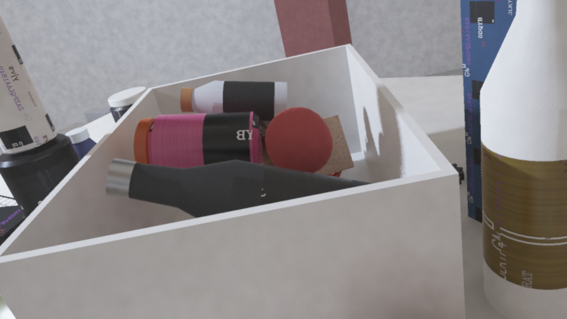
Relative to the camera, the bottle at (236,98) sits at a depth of five hundred nine millimetres.
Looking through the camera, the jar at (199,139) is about four hundred forty-three millimetres away.
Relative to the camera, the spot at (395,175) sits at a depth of four hundred sixteen millimetres.
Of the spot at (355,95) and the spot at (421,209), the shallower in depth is the spot at (421,209).
